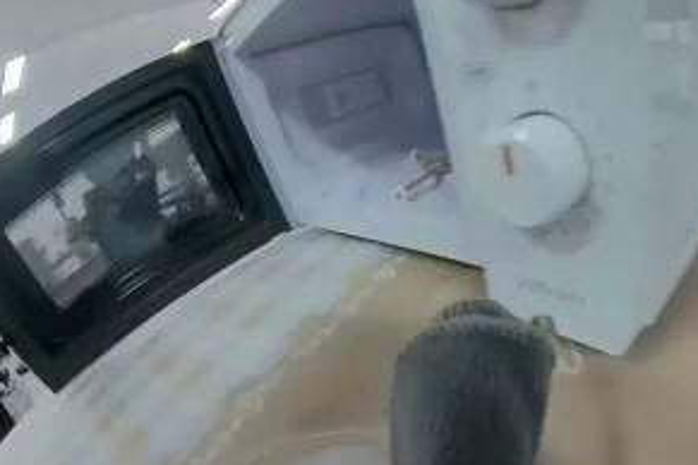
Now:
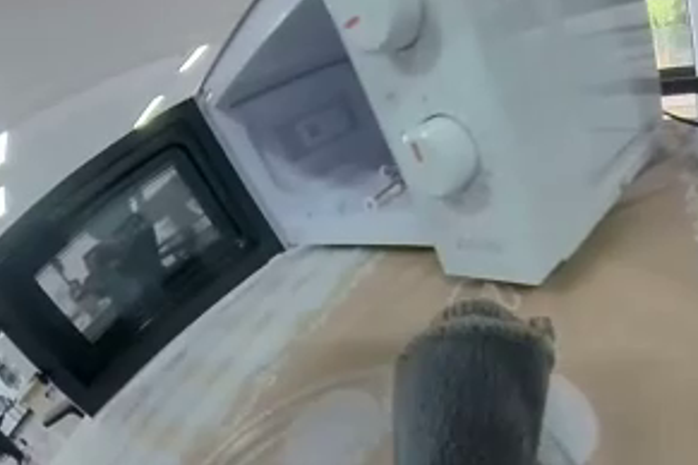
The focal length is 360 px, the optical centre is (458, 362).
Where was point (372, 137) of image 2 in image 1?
[414, 117]
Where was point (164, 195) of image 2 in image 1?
[168, 144]
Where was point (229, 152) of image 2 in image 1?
[242, 108]
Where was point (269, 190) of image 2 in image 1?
[282, 159]
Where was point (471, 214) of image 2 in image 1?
[557, 253]
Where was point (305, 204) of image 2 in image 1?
[322, 182]
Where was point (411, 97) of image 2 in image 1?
[510, 77]
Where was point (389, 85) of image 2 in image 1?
[482, 54]
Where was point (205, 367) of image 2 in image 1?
[182, 361]
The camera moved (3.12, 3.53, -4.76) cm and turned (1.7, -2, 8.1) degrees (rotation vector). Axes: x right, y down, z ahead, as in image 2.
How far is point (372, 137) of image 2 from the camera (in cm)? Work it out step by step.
In image 1: (414, 117)
Lens distortion: too large to triangulate
Estimated depth ≈ 51.3 cm
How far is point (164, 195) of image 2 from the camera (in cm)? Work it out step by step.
In image 1: (168, 144)
Lens distortion: too large to triangulate
Estimated depth ≈ 35.2 cm
